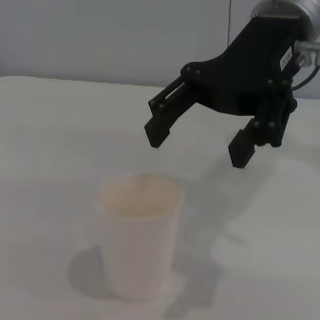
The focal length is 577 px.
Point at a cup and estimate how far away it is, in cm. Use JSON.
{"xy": [137, 239], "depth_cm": 42.9}
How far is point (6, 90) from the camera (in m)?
0.909
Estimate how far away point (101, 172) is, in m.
0.663
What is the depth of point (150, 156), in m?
0.706
